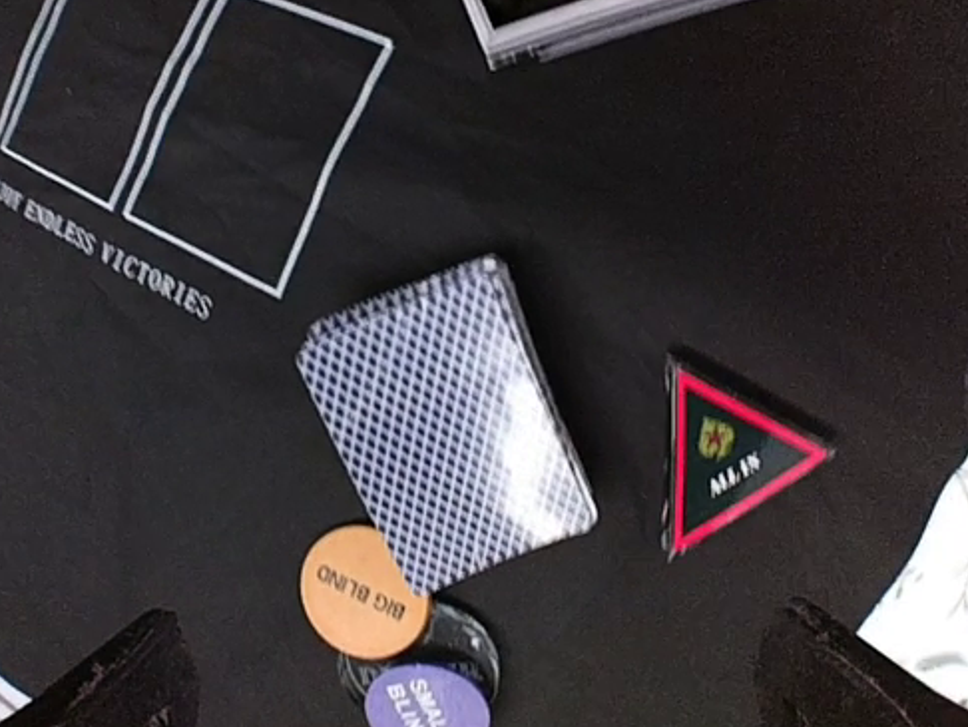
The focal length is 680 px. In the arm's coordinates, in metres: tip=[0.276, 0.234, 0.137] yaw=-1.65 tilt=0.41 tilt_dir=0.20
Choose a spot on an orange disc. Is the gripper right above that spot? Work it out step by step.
Orange disc: at (359, 602)
Going straight down, the gripper lands at: (515, 464)
Offset right in the picture ≈ -0.057 m
Offset up in the picture ≈ -0.057 m
Picture right, in the arm's axes = (cos(yaw), sin(yaw)) = (cos(-1.65), sin(-1.65)) = (-0.079, -0.997)
Picture up, in the arm's axes = (-sin(yaw), cos(yaw)) = (0.997, -0.079)
Move = offset right * picture right + offset up * picture up = -0.057 * (-0.079, -0.997) + (-0.057) * (0.997, -0.079) = (-0.052, 0.061) m
Target = tip + move = (0.276, 0.234) + (-0.052, 0.061) = (0.224, 0.295) m
Distance to move = sqrt((-0.052)^2 + 0.061^2) = 0.080 m
Lined up (within 0.02 m)? 0.080 >= 0.02, so no
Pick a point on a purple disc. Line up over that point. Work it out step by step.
Purple disc: at (427, 712)
Going straight down, the gripper lands at: (515, 464)
Offset right in the picture ≈ -0.034 m
Offset up in the picture ≈ -0.101 m
Picture right, in the arm's axes = (cos(yaw), sin(yaw)) = (cos(-1.65), sin(-1.65)) = (-0.079, -0.997)
Picture up, in the arm's axes = (-sin(yaw), cos(yaw)) = (0.997, -0.079)
Move = offset right * picture right + offset up * picture up = -0.034 * (-0.079, -0.997) + (-0.101) * (0.997, -0.079) = (-0.098, 0.042) m
Target = tip + move = (0.276, 0.234) + (-0.098, 0.042) = (0.178, 0.276) m
Distance to move = sqrt((-0.098)^2 + 0.042^2) = 0.107 m
Lined up before the move (within 0.02 m)? 0.107 >= 0.02, so no
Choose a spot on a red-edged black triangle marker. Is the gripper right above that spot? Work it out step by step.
Red-edged black triangle marker: at (739, 453)
Going straight down, the gripper lands at: (515, 464)
Offset right in the picture ≈ 0.071 m
Offset up in the picture ≈ -0.002 m
Picture right, in the arm's axes = (cos(yaw), sin(yaw)) = (cos(-1.65), sin(-1.65)) = (-0.079, -0.997)
Picture up, in the arm's axes = (-sin(yaw), cos(yaw)) = (0.997, -0.079)
Move = offset right * picture right + offset up * picture up = 0.071 * (-0.079, -0.997) + (-0.002) * (0.997, -0.079) = (-0.008, -0.071) m
Target = tip + move = (0.276, 0.234) + (-0.008, -0.071) = (0.268, 0.163) m
Distance to move = sqrt((-0.008)^2 + (-0.071)^2) = 0.071 m
Lined up (within 0.02 m)? 0.071 >= 0.02, so no
